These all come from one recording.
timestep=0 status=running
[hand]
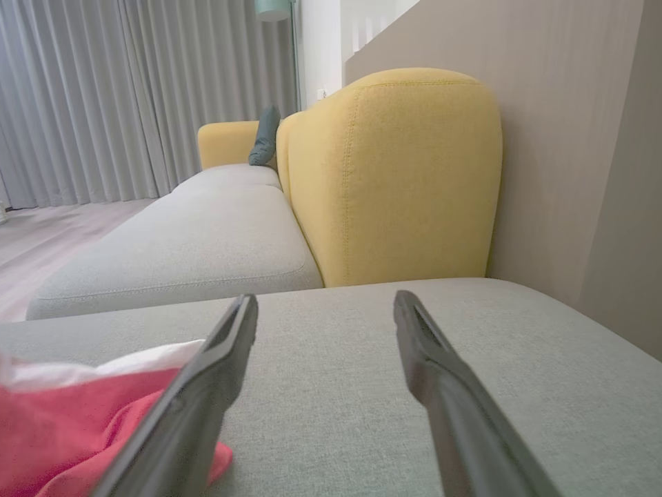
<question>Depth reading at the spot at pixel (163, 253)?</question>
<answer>0.700 m or so.</answer>
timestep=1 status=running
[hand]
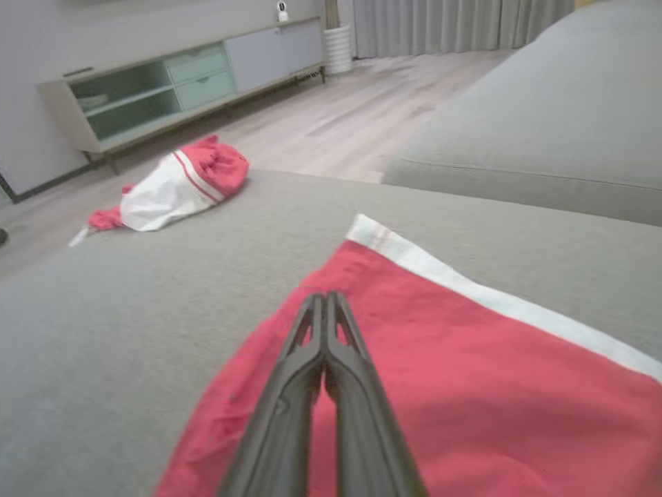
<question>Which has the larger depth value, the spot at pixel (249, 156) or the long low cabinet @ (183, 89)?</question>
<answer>The long low cabinet @ (183, 89) is more distant.</answer>
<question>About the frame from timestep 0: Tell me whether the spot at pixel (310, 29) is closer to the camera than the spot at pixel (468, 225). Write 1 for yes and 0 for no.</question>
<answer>0</answer>
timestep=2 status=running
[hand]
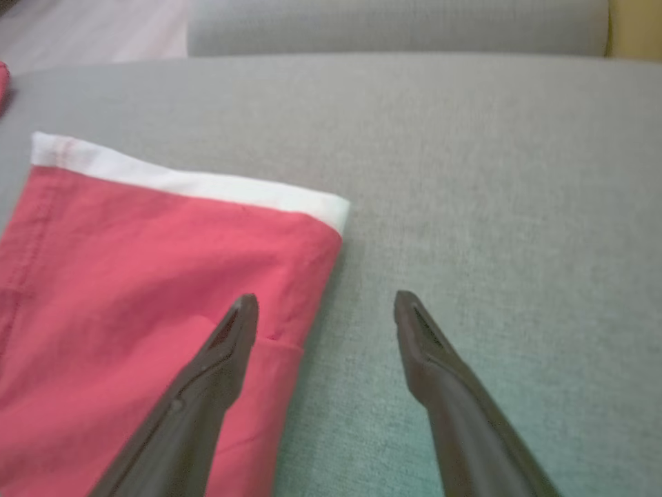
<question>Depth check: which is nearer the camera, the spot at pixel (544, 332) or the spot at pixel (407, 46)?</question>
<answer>The spot at pixel (544, 332).</answer>
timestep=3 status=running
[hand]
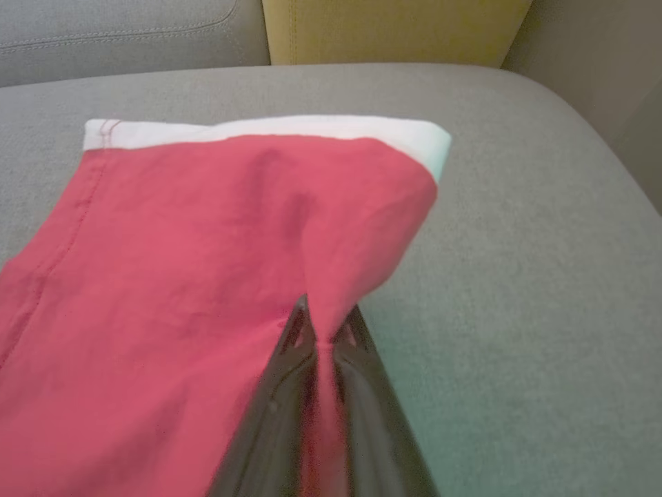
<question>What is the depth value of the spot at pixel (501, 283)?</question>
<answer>Somewhere near 0.208 m.</answer>
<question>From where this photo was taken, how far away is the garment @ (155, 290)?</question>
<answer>0.148 m from the camera.</answer>
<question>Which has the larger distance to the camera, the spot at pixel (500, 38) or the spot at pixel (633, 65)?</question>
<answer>That's the spot at pixel (500, 38).</answer>
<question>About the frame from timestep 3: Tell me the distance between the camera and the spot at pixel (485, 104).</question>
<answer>Maybe 0.330 m.</answer>
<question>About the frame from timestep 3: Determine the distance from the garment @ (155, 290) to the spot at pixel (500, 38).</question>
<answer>Close to 0.476 m.</answer>
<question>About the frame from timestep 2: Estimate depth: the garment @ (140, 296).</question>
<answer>Maybe 0.143 m.</answer>
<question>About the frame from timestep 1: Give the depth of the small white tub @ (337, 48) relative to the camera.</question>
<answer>The depth is 3.233 m.</answer>
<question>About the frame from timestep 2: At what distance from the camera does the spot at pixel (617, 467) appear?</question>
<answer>The spot at pixel (617, 467) sits about 0.121 m away.</answer>
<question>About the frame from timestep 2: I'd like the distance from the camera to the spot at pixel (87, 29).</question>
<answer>I'd estimate 1.386 m.</answer>
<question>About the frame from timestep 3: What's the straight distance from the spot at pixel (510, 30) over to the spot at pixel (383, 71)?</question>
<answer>Roughly 0.194 m.</answer>
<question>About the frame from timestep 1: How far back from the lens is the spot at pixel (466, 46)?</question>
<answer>Depth: 3.335 m.</answer>
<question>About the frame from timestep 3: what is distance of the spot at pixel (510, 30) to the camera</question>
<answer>The spot at pixel (510, 30) sits about 0.418 m away.</answer>
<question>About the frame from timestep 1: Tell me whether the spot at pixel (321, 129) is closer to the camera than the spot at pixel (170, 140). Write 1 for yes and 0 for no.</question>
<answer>1</answer>
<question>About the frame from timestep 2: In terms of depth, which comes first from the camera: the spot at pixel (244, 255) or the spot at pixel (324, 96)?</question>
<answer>The closer one is the spot at pixel (244, 255).</answer>
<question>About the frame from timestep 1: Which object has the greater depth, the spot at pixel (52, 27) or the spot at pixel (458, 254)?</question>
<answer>Looks like the spot at pixel (52, 27).</answer>
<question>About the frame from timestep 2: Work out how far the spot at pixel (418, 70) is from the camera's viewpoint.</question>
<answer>Close to 0.276 m.</answer>
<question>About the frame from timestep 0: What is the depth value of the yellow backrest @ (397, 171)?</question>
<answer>Around 0.571 m.</answer>
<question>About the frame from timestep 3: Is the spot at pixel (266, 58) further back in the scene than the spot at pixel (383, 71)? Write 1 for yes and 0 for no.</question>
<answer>1</answer>
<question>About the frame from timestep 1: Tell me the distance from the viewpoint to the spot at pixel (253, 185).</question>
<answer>Looks like 0.468 m.</answer>
